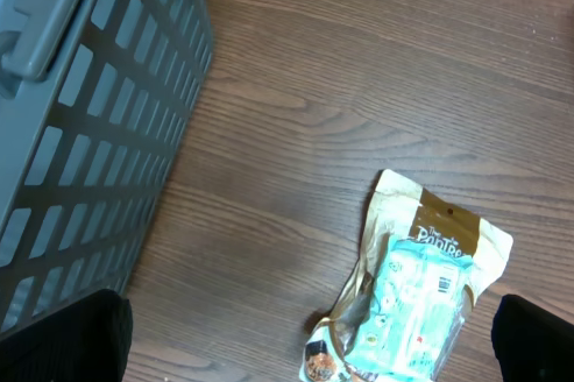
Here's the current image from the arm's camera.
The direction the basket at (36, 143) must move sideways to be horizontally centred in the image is right.
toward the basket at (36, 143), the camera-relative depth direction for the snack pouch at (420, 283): closer
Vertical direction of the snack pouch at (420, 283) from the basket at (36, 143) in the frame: down
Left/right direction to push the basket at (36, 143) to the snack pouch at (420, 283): right.
